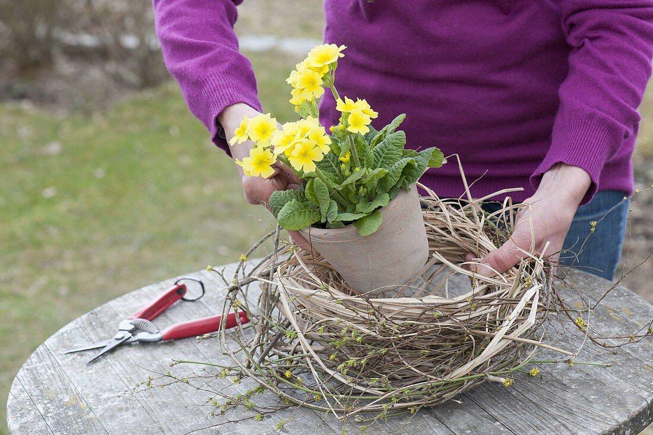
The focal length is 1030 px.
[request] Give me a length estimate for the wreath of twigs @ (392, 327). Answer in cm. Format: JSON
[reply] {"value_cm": 35.0}
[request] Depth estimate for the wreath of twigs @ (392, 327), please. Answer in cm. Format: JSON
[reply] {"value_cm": 103.7}
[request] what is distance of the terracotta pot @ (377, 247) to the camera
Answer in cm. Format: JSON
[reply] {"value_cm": 108.6}
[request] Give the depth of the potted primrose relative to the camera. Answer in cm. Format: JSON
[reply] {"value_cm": 104.0}
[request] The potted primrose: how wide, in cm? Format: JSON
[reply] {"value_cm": 17.9}
